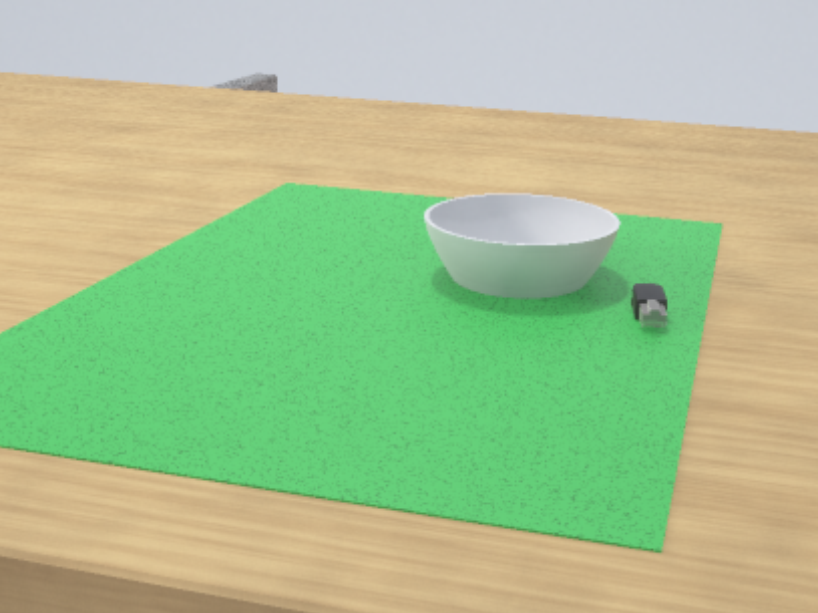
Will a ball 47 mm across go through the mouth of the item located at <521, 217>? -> yes
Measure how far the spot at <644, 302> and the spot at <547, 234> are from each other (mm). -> 113 mm
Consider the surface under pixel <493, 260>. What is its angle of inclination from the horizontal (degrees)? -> 69°
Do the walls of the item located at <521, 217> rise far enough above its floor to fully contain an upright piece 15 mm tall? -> yes
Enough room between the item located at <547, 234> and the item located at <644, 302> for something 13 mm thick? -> yes
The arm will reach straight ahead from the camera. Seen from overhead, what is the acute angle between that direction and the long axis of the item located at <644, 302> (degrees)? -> 6°
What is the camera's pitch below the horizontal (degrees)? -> 20°
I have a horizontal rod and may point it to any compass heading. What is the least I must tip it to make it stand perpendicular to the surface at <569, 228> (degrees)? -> 25°
